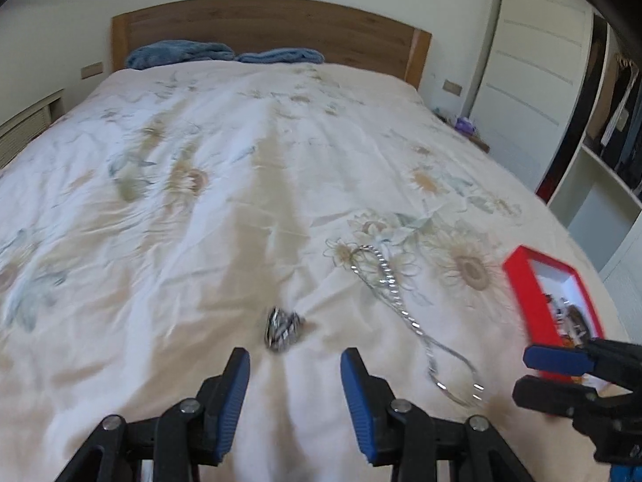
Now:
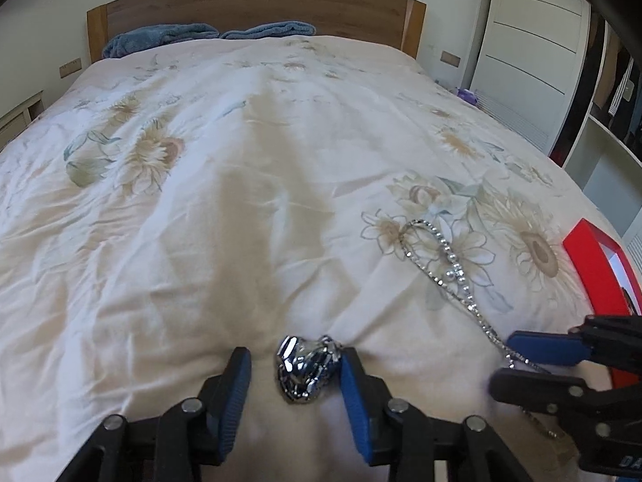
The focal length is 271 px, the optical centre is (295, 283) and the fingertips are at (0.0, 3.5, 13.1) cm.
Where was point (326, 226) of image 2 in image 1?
[302, 245]
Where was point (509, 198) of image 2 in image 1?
[455, 228]
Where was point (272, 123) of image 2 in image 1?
[273, 166]
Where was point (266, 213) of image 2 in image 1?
[264, 234]
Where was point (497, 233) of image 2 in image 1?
[430, 255]
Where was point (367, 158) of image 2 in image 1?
[340, 198]
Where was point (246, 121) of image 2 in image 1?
[254, 167]
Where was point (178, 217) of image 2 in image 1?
[210, 232]
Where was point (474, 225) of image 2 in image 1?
[408, 249]
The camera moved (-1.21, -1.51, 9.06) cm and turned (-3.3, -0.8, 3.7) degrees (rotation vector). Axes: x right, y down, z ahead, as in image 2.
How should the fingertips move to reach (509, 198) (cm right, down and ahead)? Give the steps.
Match in image 1: (455, 228)
Lens distortion: too large to triangulate
Depth by eye ≈ 20.3 cm
Right of the camera ≈ 21.9 cm
Down from the camera ≈ -8.7 cm
From the fingertips = (right, down, depth) - fingertips = (21.9, -8.7, 20.3) - (0.0, 3.5, 13.1) = (21.9, -12.2, 7.2) cm
Between the fingers? no
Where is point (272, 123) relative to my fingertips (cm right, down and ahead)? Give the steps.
Match in image 1: (273, 166)
Lens distortion: too large to triangulate
Depth by eye ≈ 21.9 cm
Right of the camera ≈ -2.2 cm
Down from the camera ≈ -14.8 cm
From the fingertips = (right, down, depth) - fingertips = (-2.2, -14.8, 21.9) - (0.0, 3.5, 13.1) = (-2.2, -18.3, 8.8) cm
Between the fingers? no
